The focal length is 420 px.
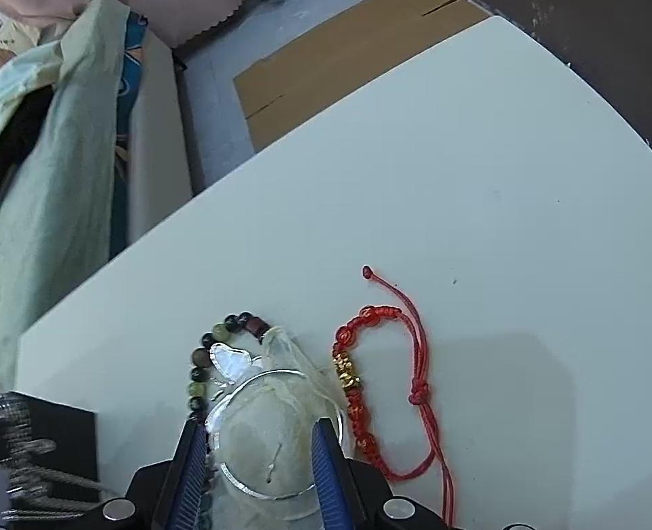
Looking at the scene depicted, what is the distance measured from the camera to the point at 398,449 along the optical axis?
0.14 metres

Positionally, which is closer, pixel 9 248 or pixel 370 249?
pixel 370 249

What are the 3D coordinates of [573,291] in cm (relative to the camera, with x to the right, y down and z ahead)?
(8.8, 0.6, 13.0)

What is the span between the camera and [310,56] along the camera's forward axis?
1061mm

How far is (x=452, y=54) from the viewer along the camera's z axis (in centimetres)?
19.9

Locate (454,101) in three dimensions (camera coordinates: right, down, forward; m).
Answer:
(0.064, -0.080, 0.186)

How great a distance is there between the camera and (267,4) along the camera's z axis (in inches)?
53.32

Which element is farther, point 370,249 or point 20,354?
point 20,354

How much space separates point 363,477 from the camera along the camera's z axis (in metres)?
0.09

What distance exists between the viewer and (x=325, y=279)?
18.1cm

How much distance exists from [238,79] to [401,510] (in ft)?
4.27

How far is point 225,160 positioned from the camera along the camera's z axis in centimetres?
102.9

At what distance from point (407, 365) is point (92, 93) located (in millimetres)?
807

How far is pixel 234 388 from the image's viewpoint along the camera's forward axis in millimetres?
162

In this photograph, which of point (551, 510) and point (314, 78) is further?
point (314, 78)

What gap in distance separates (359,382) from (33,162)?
2.112 ft

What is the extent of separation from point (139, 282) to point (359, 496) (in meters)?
0.21
